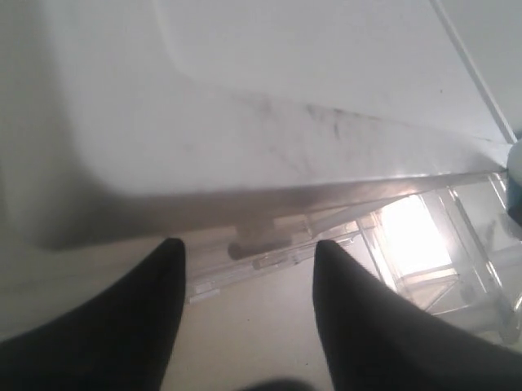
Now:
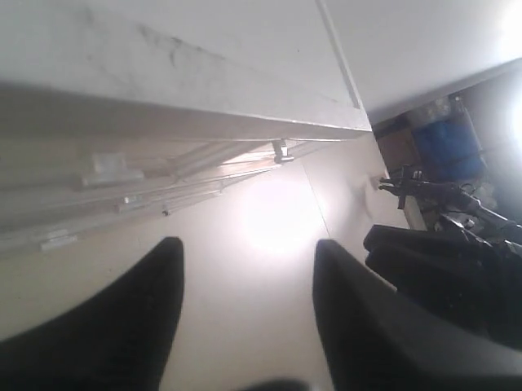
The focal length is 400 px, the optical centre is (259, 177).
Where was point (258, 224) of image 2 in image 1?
[390, 272]
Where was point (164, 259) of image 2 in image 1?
on the gripper
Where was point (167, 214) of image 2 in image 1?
[297, 263]
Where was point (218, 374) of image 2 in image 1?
out of view
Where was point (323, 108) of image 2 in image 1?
[477, 152]
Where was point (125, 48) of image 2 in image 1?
[297, 131]
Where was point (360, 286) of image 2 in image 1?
on the gripper
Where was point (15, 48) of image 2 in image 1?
[216, 154]
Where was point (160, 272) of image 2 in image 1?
on the gripper
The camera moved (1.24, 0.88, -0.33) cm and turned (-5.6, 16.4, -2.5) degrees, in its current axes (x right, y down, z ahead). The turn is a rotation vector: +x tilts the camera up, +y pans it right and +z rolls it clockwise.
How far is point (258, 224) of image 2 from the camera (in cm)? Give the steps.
In image 1: (390, 272)
Lens distortion: small
With the camera's turn undone = (390, 272) rotated by (5.6, -16.4, 2.5) degrees = (267, 231)
Shift in x = 267 - 258 = 9 px, too small to triangulate
Depth by eye ≈ 62.5 cm
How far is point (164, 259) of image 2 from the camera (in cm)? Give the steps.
In image 1: it moves with the camera, so can't triangulate
Depth by eye ≈ 9.8 cm
